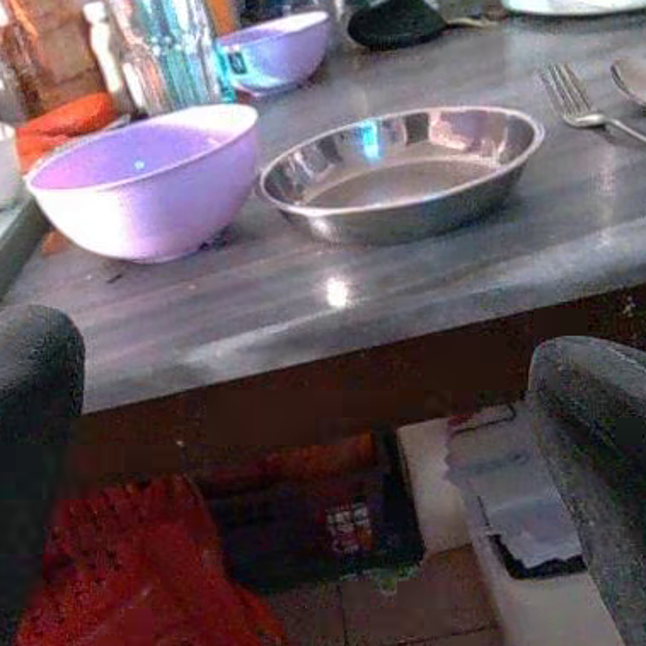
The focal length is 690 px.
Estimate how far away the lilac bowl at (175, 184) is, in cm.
38.5
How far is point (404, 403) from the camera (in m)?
0.322
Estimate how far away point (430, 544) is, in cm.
101.5
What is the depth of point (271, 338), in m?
0.308
